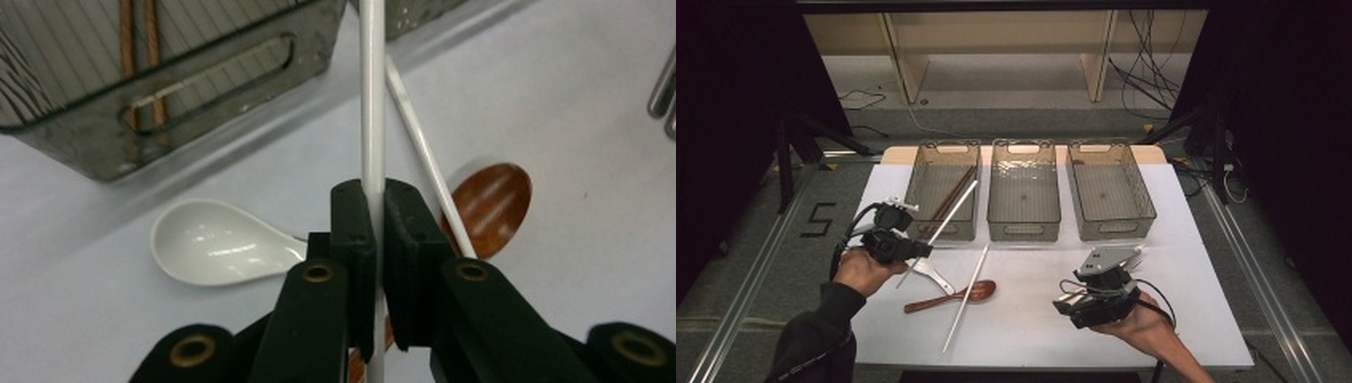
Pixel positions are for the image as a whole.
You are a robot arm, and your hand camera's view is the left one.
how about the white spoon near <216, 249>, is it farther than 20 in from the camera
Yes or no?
No.
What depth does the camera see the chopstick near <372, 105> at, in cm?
Roughly 8.9 cm from the viewpoint.
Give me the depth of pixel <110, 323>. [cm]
I'd say 18.8 cm.
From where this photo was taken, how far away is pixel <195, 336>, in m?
Pixel <195, 336> sits about 0.059 m away.
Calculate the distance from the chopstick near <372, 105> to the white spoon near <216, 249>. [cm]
I'd say 14.4 cm.
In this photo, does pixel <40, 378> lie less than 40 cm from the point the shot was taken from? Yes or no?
Yes.
